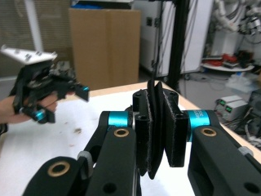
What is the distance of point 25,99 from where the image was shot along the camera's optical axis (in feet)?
1.079

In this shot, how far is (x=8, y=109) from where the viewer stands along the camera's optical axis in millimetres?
354

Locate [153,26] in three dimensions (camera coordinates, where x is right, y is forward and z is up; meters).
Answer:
(0.290, 2.196, 0.890)

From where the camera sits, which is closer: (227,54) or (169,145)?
(169,145)

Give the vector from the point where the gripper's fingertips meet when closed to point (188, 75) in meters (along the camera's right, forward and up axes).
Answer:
(0.892, 2.610, 0.355)

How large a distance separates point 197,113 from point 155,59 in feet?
7.521

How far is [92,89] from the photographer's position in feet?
6.823

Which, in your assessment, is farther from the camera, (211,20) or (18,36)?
(211,20)

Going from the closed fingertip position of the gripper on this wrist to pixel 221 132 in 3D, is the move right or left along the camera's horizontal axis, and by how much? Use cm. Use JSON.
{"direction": "right", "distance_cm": 2.4}

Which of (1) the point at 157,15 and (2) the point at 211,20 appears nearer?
(1) the point at 157,15

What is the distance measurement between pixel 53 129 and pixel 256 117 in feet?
5.118

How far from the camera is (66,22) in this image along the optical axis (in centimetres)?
251.2

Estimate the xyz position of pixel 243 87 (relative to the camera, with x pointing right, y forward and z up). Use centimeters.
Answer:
(152.9, 234.4, 13.9)

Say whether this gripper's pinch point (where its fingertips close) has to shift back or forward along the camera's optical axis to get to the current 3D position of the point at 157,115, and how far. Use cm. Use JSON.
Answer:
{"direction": "back", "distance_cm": 1.9}

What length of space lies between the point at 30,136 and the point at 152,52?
81.90 inches

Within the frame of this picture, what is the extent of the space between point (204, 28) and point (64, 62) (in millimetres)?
1965

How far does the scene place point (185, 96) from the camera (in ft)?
7.009

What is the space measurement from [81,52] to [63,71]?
0.540 meters

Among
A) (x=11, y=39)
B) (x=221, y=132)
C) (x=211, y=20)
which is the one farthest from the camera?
(x=211, y=20)

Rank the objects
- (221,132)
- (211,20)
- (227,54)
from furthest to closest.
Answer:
(227,54) → (211,20) → (221,132)

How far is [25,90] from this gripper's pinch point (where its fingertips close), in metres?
0.309

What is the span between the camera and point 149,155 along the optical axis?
3.49 inches

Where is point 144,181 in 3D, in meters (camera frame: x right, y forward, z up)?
(0.027, 0.337, -0.159)

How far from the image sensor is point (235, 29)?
8.118ft

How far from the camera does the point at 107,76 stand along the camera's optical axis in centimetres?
207.7

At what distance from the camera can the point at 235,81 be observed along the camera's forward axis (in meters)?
2.442

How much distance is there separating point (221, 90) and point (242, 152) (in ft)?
8.264
